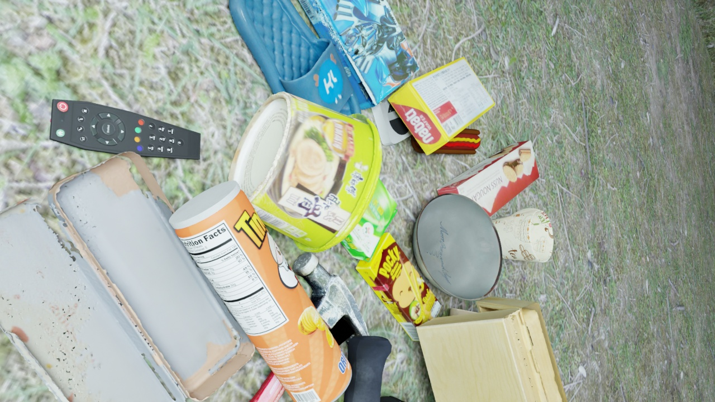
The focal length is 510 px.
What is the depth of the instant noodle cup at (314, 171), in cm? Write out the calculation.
Edges: (364, 116), (303, 251)
Real size ~ 14.2 cm
Size in pixels = sqrt((364 - 303)**2 + (251 - 116)**2) = 148 px
Distance from the camera = focal length * real size / size in pixels = 510 * 14.2 / 148 = 48.9 cm
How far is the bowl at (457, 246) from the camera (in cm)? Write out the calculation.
Edges: (456, 194), (457, 298)
Real size ~ 14.4 cm
Size in pixels = sqrt((457 - 456)**2 + (298 - 194)**2) = 104 px
Distance from the camera = focal length * real size / size in pixels = 510 * 14.4 / 104 = 70.6 cm
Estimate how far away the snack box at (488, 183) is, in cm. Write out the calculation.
Edges: (439, 195), (530, 140)
Real size ~ 17.6 cm
Size in pixels = sqrt((530 - 439)**2 + (195 - 140)**2) = 106 px
Distance from the camera = focal length * real size / size in pixels = 510 * 17.6 / 106 = 84.7 cm
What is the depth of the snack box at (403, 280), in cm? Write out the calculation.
Edges: (357, 262), (418, 340)
Real size ~ 12.8 cm
Size in pixels = sqrt((418 - 357)**2 + (340 - 262)**2) = 99 px
Distance from the camera = focal length * real size / size in pixels = 510 * 12.8 / 99 = 65.9 cm
